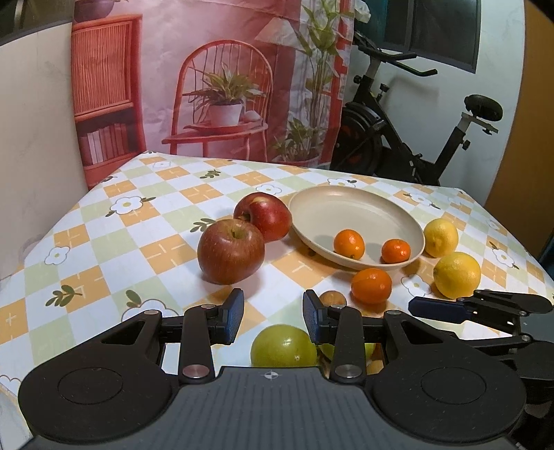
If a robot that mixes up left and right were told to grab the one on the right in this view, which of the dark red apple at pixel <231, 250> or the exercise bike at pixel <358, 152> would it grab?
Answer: the dark red apple
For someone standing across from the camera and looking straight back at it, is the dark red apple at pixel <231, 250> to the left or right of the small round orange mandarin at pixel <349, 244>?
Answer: right
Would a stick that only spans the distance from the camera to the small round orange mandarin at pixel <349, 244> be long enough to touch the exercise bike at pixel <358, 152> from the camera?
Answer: no
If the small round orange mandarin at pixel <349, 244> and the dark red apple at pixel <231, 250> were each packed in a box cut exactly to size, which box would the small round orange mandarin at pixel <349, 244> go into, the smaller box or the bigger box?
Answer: the smaller box
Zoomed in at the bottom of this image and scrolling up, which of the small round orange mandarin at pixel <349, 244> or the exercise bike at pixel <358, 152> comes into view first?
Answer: the small round orange mandarin
